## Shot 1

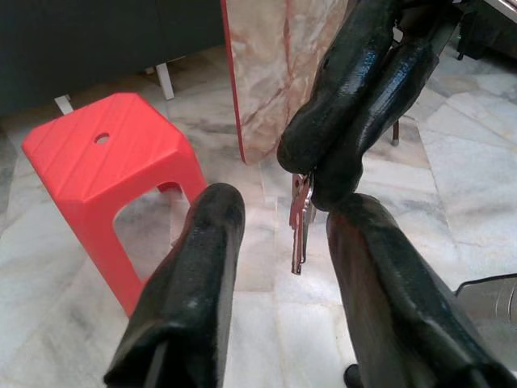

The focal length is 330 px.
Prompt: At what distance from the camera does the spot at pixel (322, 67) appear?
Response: About 10.9 cm.

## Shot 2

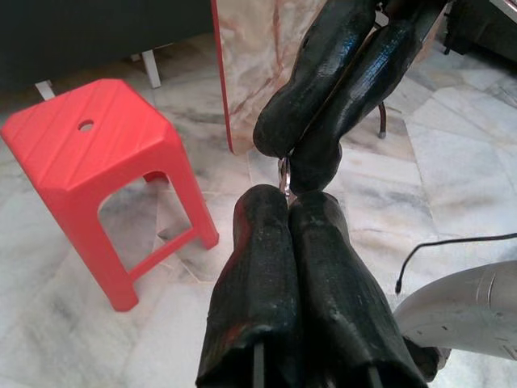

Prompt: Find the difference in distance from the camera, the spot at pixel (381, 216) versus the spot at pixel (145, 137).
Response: Depth difference is 38.9 cm.

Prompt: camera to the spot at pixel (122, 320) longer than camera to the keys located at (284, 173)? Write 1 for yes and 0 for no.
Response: 1

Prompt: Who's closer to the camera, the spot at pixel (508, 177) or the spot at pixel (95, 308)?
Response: Looks like the spot at pixel (95, 308).

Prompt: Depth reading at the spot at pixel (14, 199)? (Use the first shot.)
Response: The depth is 116.4 cm.

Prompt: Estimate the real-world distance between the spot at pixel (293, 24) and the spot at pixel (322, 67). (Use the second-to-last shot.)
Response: It's about 69.0 cm.

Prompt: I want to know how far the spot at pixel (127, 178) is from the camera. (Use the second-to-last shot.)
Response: 60.8 cm, roughly.

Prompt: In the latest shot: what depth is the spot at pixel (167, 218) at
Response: I'd estimate 103.6 cm.

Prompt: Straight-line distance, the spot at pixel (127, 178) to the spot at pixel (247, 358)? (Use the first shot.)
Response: Roughly 52.0 cm in a straight line.

